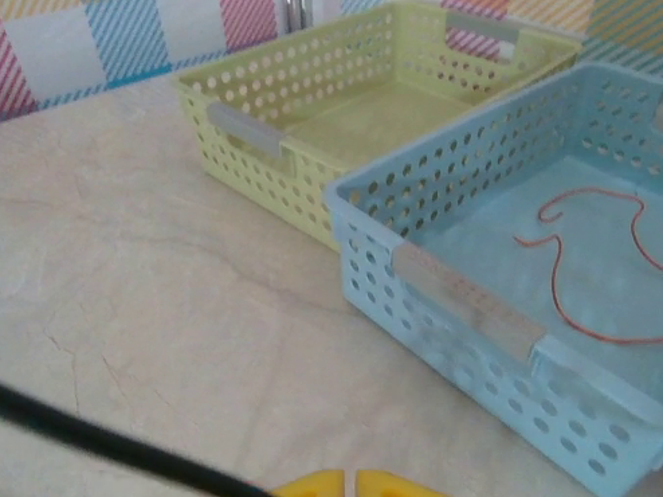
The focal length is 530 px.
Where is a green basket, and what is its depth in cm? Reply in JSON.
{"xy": [305, 106], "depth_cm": 52.0}
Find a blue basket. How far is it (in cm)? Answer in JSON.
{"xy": [427, 218], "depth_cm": 36.7}
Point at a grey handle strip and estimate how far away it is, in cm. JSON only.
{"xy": [505, 30], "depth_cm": 48.5}
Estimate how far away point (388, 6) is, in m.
0.535
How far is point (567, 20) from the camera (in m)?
0.491
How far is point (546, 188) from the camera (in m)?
0.431
